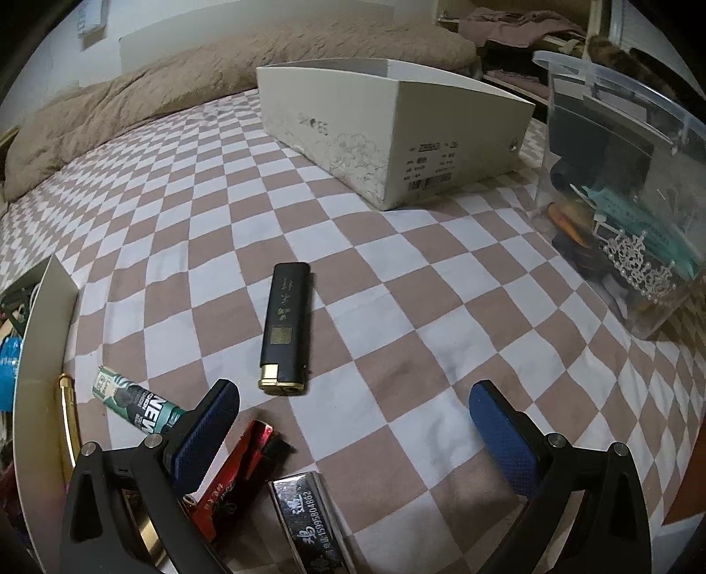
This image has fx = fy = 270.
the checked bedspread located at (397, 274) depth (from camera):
17.7 cm
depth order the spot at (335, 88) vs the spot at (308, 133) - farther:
the spot at (308, 133)
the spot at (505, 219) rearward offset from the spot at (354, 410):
10.8 cm
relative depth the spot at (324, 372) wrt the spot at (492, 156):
-12.4 cm
